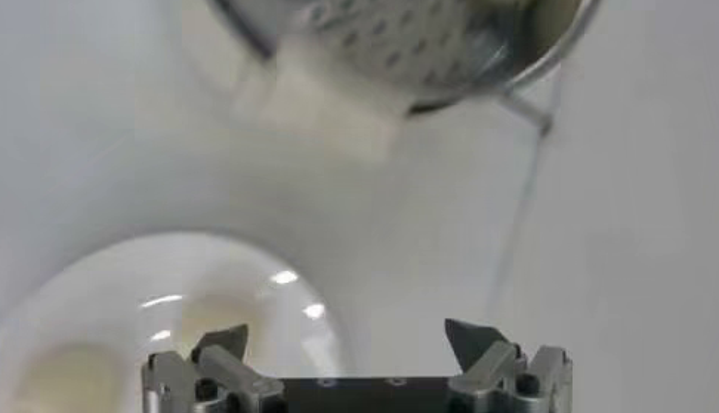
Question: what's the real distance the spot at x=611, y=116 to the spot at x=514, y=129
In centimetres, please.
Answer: 14.3

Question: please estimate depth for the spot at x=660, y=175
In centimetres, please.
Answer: 69.5

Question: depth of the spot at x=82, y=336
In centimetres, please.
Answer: 38.5

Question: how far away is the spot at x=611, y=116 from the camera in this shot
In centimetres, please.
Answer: 63.7

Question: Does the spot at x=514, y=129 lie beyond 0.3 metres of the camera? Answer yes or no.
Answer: yes

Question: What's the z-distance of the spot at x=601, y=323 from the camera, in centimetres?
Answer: 65.8

